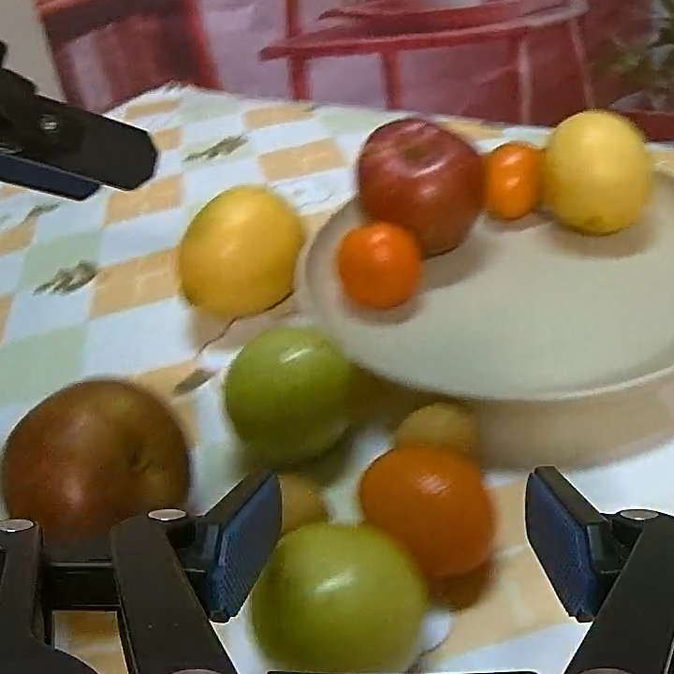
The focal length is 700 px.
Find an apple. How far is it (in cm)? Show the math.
Position in the image: (421, 177)
Edge pixels: (364, 143), (475, 217)
Apparent size = √((475 - 364)² + (217 - 143)²) = 133 px
Actual size ≈ 6.1 cm
Distance from the camera = focal length · actual size / apparent size = 700 · 6.1 / 133 = 32.1 cm
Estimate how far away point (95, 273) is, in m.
0.376
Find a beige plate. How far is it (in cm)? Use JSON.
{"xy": [535, 312], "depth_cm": 29.3}
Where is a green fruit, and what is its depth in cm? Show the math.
Position in the image: (285, 388)
Edge pixels: (223, 395), (349, 395)
Apparent size = 349 - 223 = 126 px
Actual size ≈ 4.3 cm
Distance from the camera = focal length · actual size / apparent size = 700 · 4.3 / 126 = 23.9 cm
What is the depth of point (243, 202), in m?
0.297
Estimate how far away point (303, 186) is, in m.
0.426
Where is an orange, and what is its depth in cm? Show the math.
Position in the image: (426, 498)
Edge pixels: (380, 457), (490, 556)
Apparent size = √((490 - 380)² + (556 - 457)²) = 148 px
Actual size ≈ 4.2 cm
Distance from the camera = focal length · actual size / apparent size = 700 · 4.2 / 148 = 19.9 cm
